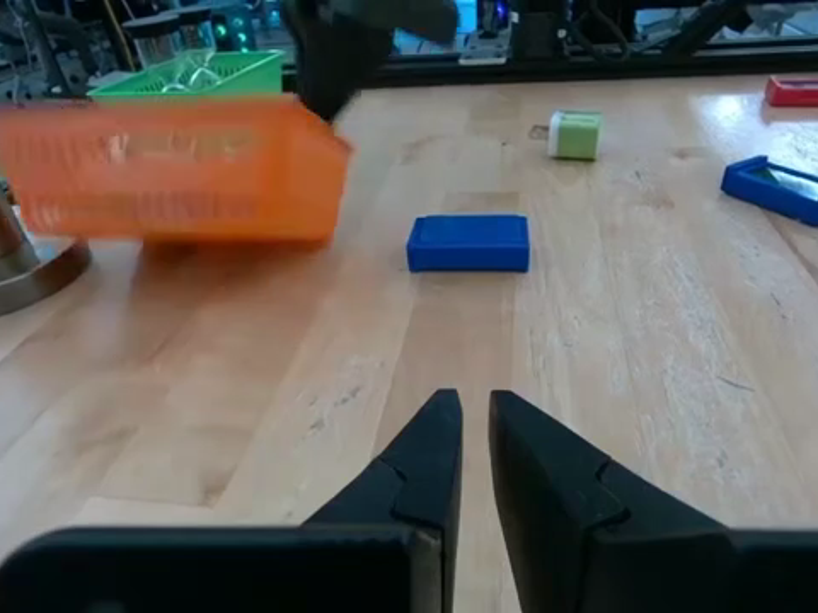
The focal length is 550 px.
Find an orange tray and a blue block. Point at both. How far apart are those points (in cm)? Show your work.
Orange tray: at (213, 169), depth ≈ 24.7 cm
Blue block: at (455, 240), depth ≈ 28.0 cm
Offset across the image ≈ 11.4 cm
Depth offset = 28.0 - 24.7 = 3.3 cm
Distance = √(offset across the image² + depth offset²) = √(11.4² + 3.3²) = 11.9 cm
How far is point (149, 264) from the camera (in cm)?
31.7
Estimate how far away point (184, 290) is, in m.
0.29
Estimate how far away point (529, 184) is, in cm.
36.7
